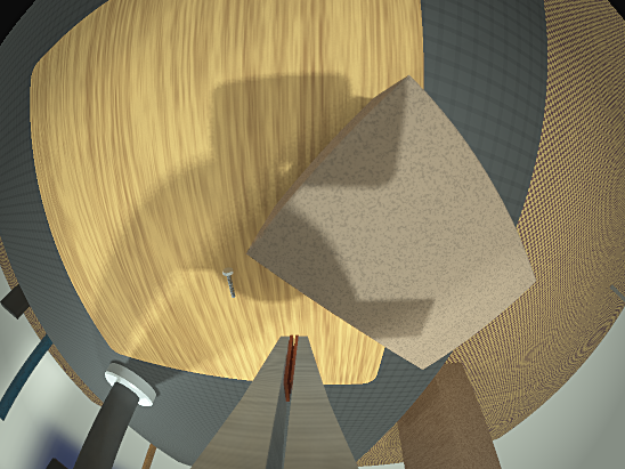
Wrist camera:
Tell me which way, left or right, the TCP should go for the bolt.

Left.

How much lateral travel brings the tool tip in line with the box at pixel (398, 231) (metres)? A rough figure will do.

Right by 0.04 m.

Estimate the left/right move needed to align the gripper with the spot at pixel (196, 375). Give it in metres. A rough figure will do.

Left by 0.13 m.

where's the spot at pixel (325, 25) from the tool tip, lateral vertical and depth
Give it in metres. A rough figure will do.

Right by 0.02 m, then up by 0.16 m, then forward by 0.01 m.

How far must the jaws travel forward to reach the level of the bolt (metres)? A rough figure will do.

0.04 m.

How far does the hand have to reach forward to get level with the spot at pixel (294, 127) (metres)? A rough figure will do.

0.03 m.

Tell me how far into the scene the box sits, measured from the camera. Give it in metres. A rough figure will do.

0.08 m.

